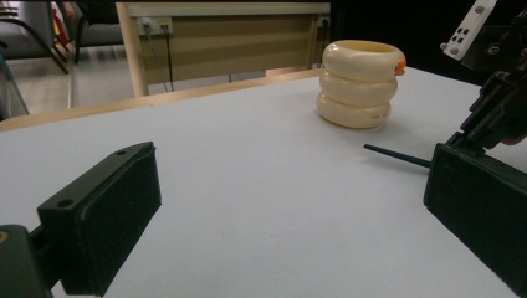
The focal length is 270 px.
What's the camera depth reading for the cream ribbed holder @ 364,63?
Close to 314 millimetres.
width of the cream ribbed holder @ 364,63?
Best guess: 99 millimetres.
